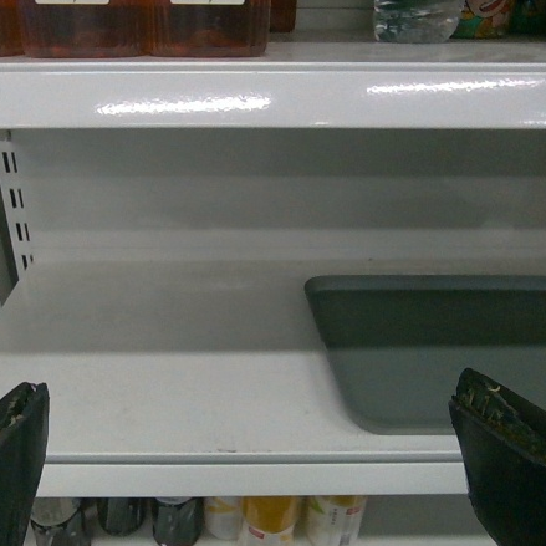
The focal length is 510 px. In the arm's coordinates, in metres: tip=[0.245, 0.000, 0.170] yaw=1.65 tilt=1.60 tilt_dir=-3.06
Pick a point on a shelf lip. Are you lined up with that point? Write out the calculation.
Shelf lip: at (335, 83)
Spot straight below the gripper: below the picture
Gap right in the picture ≈ 0.059 m
Gap up in the picture ≈ 0.196 m
Picture right, in the arm's axes = (cos(yaw), sin(yaw)) = (cos(1.65), sin(1.65)) = (-0.079, 0.997)
Picture up, in the arm's axes = (-sin(yaw), cos(yaw)) = (-0.997, -0.079)
Move = gap right * picture right + gap up * picture up = 0.059 * (-0.079, 0.997) + 0.196 * (-0.997, -0.079) = (-0.200, 0.043) m
Target = tip + move = (0.245, 0.000) + (-0.200, 0.043) = (0.045, 0.043) m
Length of the move = sqrt((-0.200)^2 + 0.043^2) = 0.205 m
Lined up (within 0.02 m)? 0.205 >= 0.02, so no
